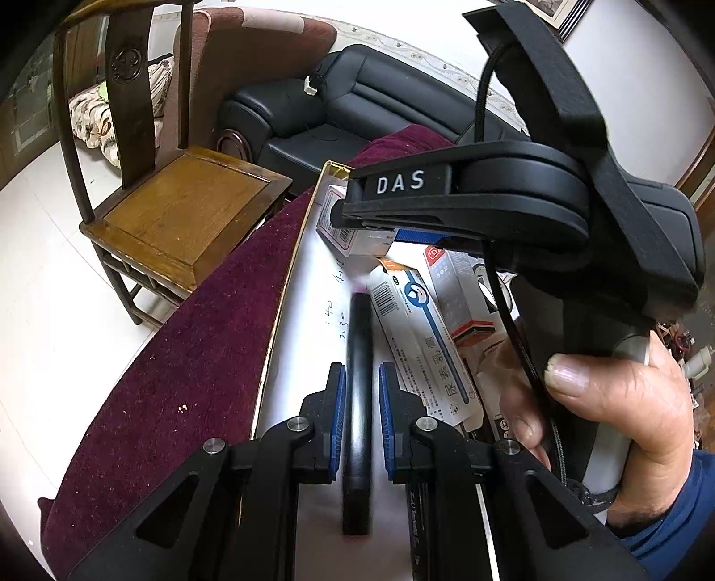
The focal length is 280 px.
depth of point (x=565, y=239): 5 cm
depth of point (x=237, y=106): 80 cm
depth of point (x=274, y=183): 63 cm
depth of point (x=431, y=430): 7 cm
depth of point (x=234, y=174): 60 cm
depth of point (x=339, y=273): 18 cm
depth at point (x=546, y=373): 7 cm
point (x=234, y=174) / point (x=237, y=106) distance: 51 cm
